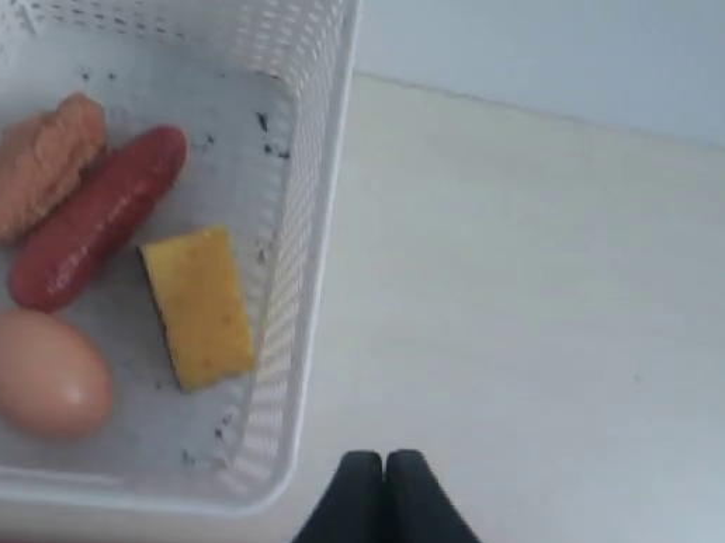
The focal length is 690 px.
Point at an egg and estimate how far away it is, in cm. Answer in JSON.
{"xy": [40, 372], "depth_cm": 24.5}
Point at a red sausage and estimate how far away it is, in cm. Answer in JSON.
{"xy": [99, 218], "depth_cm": 27.3}
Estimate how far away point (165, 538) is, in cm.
28.6
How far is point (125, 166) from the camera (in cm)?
27.9
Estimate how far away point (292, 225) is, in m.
0.29
